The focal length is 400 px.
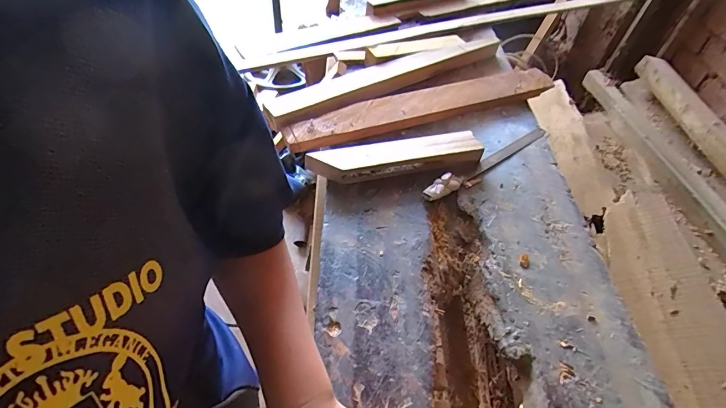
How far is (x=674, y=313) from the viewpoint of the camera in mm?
767

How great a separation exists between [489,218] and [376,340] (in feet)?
0.85

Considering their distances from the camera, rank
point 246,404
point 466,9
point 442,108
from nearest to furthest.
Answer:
point 246,404 < point 442,108 < point 466,9

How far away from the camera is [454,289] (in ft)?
1.84

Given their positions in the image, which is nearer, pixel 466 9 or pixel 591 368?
pixel 591 368

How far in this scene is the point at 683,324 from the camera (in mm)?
751

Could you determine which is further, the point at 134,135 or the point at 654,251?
the point at 654,251

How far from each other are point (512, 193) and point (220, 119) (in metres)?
0.51

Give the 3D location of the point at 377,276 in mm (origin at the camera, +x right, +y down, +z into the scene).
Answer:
(19, 95, 513)

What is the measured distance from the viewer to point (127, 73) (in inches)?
8.36

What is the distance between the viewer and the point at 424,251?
0.55m

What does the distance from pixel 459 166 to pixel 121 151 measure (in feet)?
1.67

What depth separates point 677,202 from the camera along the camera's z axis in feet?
3.24

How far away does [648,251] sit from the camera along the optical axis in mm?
848

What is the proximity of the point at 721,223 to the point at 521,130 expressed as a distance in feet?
1.89

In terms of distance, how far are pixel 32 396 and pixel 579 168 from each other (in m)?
1.16

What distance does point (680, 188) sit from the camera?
990mm

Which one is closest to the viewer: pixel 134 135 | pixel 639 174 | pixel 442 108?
pixel 134 135

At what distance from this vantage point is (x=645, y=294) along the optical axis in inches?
32.11

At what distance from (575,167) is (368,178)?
2.361 feet

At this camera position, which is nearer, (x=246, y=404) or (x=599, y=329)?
(x=246, y=404)

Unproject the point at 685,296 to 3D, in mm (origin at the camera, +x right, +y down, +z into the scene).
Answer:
(632, 181, 773)

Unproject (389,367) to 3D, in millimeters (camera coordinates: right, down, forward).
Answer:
(29, 181, 437)
